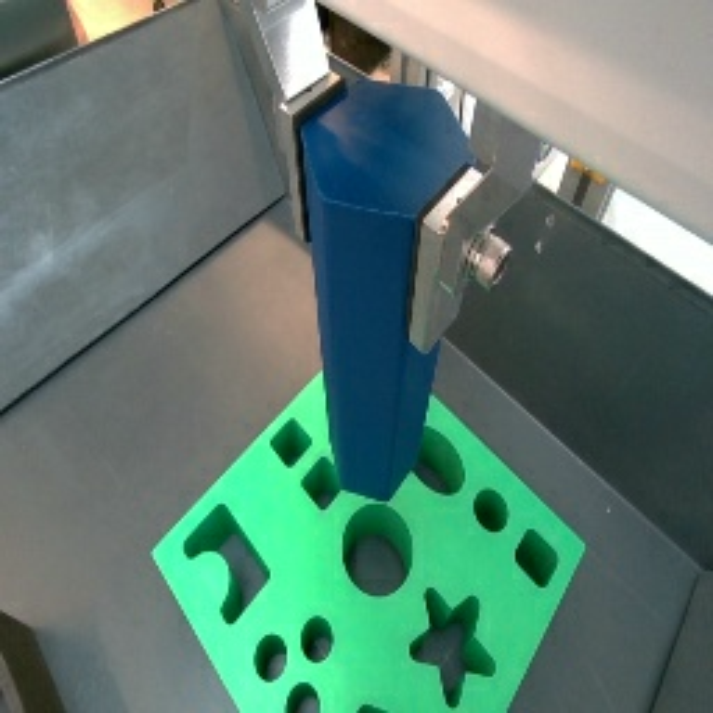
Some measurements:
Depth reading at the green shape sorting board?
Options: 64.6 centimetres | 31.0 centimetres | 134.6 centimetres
31.0 centimetres
